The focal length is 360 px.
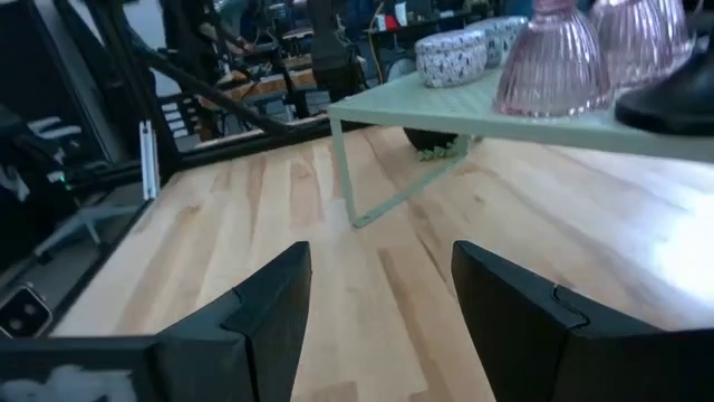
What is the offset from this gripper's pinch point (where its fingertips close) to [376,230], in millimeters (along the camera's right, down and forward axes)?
(12, 16, 284)

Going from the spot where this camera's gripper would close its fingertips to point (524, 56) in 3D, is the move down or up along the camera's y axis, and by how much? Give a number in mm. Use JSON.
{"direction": "up", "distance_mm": 104}

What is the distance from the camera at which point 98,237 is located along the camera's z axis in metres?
2.374

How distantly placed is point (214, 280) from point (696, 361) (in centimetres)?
38.1

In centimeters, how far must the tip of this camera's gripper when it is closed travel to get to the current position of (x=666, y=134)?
15.1

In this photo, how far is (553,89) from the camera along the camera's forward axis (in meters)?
0.208

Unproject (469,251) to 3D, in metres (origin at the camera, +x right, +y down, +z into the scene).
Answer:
(0.030, 0.014, 0.096)

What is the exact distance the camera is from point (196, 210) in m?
0.531

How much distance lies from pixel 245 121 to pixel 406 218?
0.429 meters

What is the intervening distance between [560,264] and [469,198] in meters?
0.136

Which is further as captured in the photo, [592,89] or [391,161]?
[391,161]

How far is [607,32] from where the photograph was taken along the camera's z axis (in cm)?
21.8

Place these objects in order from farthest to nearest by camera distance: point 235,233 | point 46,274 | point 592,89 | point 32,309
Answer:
point 46,274 > point 235,233 > point 32,309 > point 592,89

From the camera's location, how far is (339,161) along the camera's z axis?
0.369 metres

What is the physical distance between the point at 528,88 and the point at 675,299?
180mm

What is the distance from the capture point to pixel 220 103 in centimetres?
67.5

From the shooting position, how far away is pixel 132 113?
0.651 metres

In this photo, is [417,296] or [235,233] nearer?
[417,296]

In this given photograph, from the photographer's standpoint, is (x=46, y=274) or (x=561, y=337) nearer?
(x=561, y=337)

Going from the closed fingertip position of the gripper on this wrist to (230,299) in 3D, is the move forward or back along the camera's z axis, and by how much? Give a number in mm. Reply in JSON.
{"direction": "back", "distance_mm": 40}

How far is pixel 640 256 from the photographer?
0.287 meters

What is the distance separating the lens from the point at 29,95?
2.511 metres

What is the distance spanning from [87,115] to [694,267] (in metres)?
3.333

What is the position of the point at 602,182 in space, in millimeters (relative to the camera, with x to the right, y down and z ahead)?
(267, -17, 389)

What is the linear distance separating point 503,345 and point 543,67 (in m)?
0.186

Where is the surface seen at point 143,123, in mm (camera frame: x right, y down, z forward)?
(-384, -136, 655)

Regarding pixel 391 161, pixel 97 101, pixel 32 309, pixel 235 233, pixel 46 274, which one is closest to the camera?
pixel 32 309
